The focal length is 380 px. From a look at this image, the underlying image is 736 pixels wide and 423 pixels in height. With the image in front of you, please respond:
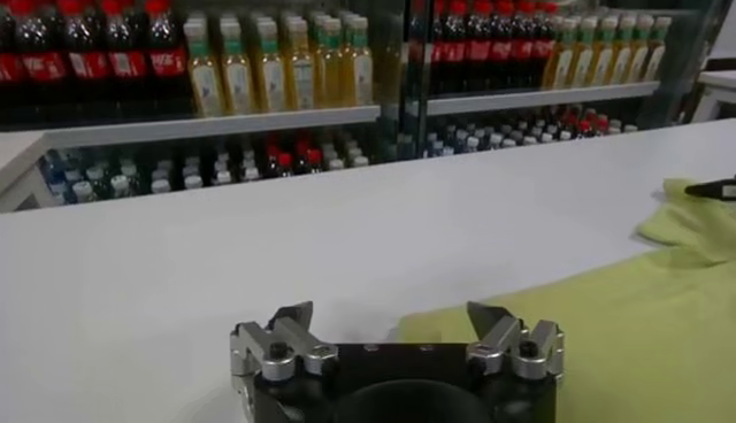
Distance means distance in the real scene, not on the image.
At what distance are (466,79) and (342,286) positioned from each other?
0.918m

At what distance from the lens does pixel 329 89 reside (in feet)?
3.059

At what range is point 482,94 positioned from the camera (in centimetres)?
104.8

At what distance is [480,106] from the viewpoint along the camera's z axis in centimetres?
105.0

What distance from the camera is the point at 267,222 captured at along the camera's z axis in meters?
0.358

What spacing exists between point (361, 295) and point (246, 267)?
0.097 m

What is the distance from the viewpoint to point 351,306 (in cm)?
26.8

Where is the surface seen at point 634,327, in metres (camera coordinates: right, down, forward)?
(0.180, 0.074, 0.255)

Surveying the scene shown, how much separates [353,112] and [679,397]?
33.09 inches

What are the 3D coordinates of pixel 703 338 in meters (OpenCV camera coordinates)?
(0.219, 0.079, 0.246)

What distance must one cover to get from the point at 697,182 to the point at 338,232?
1.364ft

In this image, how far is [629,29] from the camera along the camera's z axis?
3.708ft

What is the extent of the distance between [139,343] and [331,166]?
81.1cm

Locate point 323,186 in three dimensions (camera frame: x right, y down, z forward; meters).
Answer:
(-0.049, -0.034, 0.421)

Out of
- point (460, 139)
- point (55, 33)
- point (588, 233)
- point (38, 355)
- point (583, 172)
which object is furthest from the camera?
point (460, 139)

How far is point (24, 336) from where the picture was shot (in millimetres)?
240

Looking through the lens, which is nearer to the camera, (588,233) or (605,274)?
(605,274)

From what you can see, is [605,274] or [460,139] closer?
[605,274]

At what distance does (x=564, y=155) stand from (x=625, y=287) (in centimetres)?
26.9

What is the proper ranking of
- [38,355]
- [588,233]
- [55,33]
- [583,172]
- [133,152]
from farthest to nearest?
[133,152] > [55,33] > [583,172] > [588,233] > [38,355]

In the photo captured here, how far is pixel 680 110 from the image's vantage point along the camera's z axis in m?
1.214

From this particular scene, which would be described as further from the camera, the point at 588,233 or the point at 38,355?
the point at 588,233

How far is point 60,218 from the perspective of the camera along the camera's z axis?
356mm
